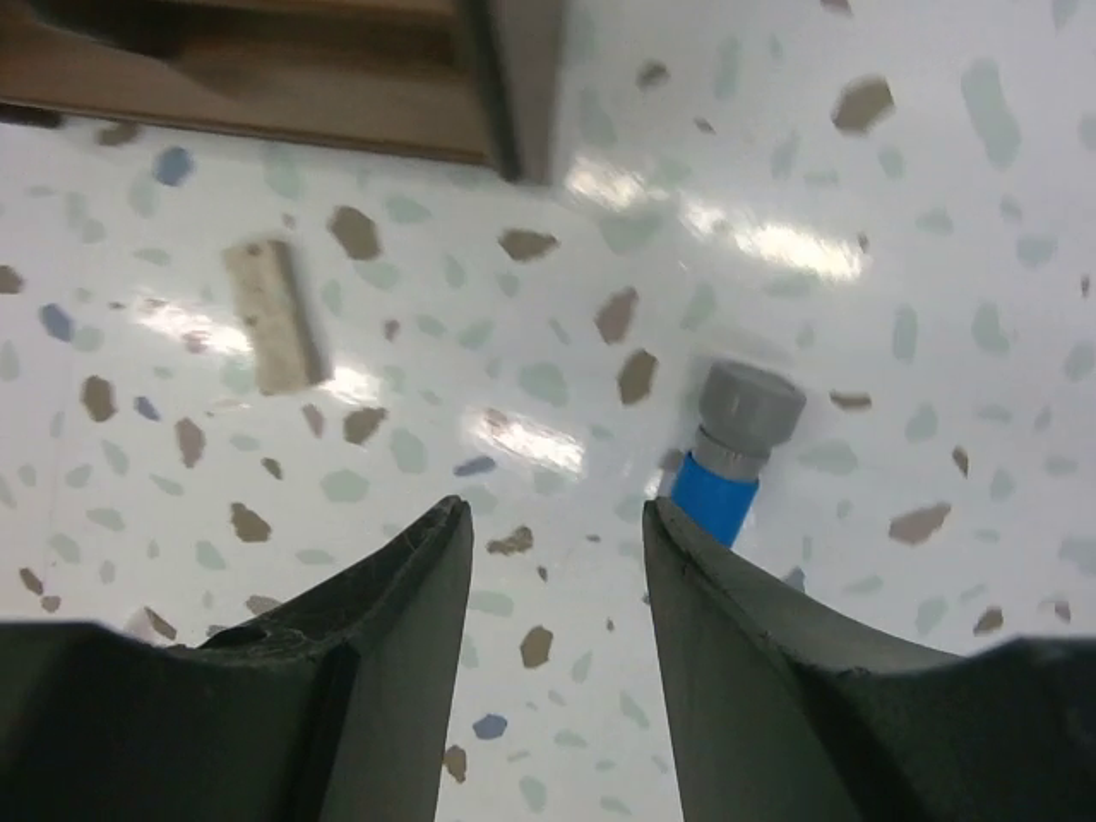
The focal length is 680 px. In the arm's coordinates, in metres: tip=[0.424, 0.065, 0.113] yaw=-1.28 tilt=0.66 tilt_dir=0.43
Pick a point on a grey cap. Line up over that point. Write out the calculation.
Grey cap: pixel (750, 406)
Spot straight below the gripper: (587, 408)
Offset right in the image: about 0.055 m
Offset up in the image: about 0.005 m
Image right, in the arm's axes = (cos(yaw), sin(yaw)) = (cos(-1.28), sin(-1.28)) = (0.287, -0.958)
Image up, in the arm's axes = (-sin(yaw), cos(yaw)) = (0.958, 0.287)
Move = offset right * image right + offset up * image up = 0.055 * (0.287, -0.958) + 0.005 * (0.958, 0.287) = (0.021, -0.051) m
New position = tip + move = (0.424, 0.065) + (0.021, -0.051) = (0.445, 0.014) m
Length of the move = sqrt(0.021^2 + (-0.051)^2) = 0.055 m
Lined up already (within 0.02 m)? 0.055 >= 0.02, so no
